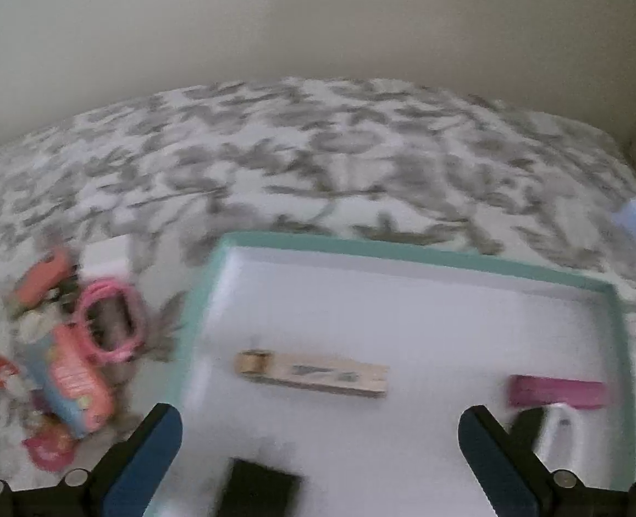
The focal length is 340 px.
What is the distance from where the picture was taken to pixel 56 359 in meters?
0.156

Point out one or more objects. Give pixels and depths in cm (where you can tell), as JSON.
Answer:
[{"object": "white cube", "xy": [109, 256], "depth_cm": 22.5}, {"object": "magenta bar", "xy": [558, 391], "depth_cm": 16.1}, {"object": "tan wooden stick", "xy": [311, 374], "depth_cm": 17.1}, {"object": "black-and-white band", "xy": [557, 435]}, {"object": "teal-rimmed white tray", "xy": [621, 337]}, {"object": "black block", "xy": [254, 511], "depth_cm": 12.4}]

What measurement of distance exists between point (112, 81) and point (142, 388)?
54.4 cm

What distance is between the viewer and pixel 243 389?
0.619ft

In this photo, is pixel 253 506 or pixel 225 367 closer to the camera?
pixel 253 506

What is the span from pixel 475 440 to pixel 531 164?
322 millimetres

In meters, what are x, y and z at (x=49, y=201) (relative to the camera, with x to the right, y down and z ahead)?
(-0.344, -0.090, 0.332)

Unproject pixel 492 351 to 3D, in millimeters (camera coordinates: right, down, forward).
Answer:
(112, 56, 191)

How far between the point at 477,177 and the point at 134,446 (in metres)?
0.315

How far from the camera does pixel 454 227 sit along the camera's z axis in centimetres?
25.2

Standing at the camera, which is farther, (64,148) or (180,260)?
(64,148)

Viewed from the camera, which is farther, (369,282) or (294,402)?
(369,282)

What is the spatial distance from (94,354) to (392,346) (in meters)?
0.190

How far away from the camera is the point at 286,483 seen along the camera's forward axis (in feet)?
0.439

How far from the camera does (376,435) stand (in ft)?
0.551

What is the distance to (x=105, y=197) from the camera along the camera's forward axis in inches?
11.91

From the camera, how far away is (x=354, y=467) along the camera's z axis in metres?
0.158

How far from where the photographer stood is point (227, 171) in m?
0.305
